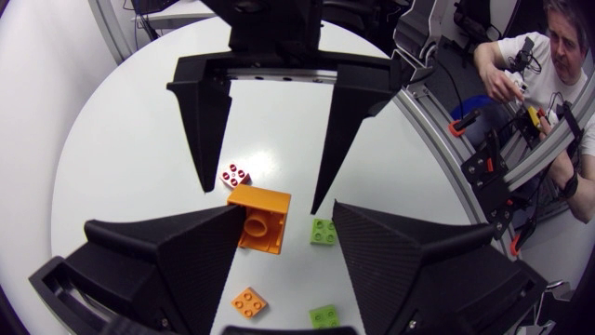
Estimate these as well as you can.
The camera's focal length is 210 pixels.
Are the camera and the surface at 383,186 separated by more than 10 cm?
Yes
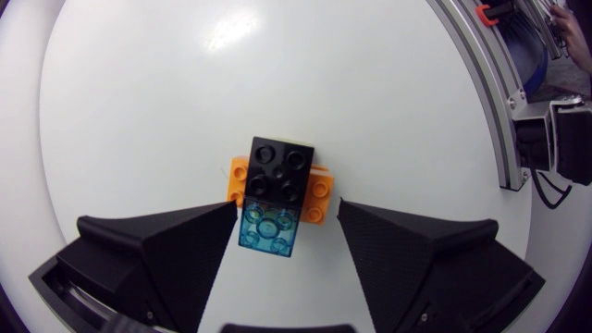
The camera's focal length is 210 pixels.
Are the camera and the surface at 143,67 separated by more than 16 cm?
Yes
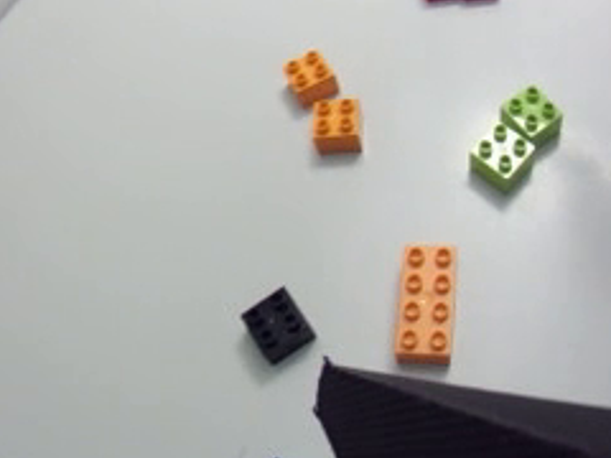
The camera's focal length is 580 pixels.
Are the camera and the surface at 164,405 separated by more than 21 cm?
Yes
